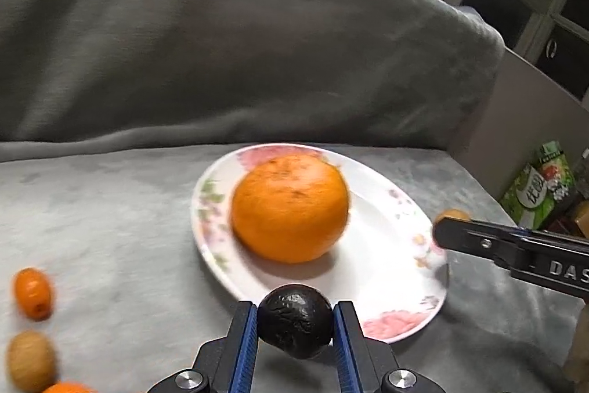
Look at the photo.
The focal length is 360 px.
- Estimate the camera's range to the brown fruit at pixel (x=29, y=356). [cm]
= 11.7
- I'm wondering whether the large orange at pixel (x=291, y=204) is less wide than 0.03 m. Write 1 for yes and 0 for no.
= 0
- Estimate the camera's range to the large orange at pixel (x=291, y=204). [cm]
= 19.5
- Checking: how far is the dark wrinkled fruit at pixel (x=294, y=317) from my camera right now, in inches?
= 4.4
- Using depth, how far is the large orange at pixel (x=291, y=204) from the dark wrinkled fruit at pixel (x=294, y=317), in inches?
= 3.6
